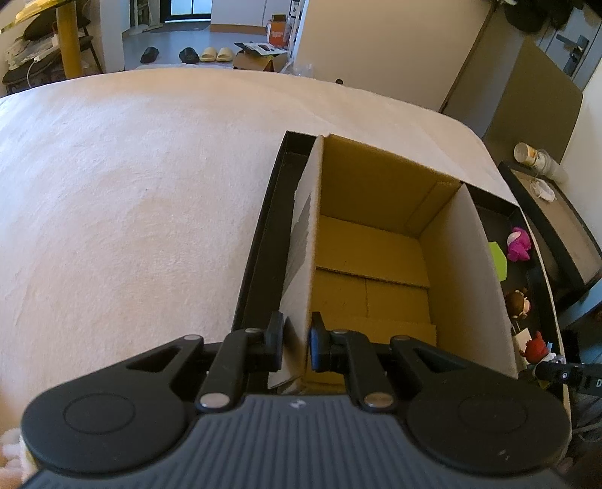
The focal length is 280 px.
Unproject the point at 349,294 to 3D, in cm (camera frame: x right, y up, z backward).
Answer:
(4.7, -3.7, -24.8)

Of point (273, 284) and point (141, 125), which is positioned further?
point (141, 125)

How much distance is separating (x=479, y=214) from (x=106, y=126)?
630 mm

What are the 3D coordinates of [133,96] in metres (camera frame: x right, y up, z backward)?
(-0.311, 0.299, -0.405)

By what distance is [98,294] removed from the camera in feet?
0.70

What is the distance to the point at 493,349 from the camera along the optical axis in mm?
160

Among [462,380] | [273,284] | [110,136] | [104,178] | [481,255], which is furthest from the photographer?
[110,136]

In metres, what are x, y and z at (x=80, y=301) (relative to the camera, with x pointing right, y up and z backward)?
(-0.206, -0.046, -0.205)

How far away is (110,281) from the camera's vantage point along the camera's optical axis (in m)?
0.22

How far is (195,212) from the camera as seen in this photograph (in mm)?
285

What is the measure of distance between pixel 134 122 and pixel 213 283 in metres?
0.32

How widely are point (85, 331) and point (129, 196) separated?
0.535 ft

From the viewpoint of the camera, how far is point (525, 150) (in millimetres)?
574

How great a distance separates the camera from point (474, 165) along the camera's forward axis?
0.46 metres

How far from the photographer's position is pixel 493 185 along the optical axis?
0.44m

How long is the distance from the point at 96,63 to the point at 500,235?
1957 mm

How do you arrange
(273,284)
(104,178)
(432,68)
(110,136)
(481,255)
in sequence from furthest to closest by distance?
1. (432,68)
2. (110,136)
3. (104,178)
4. (273,284)
5. (481,255)

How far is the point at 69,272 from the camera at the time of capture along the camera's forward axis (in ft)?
0.71

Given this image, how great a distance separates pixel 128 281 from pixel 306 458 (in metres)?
0.25

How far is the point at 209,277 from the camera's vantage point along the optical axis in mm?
248

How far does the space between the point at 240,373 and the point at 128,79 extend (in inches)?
25.90

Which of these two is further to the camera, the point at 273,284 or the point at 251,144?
the point at 251,144

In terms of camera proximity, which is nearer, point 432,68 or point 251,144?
point 251,144
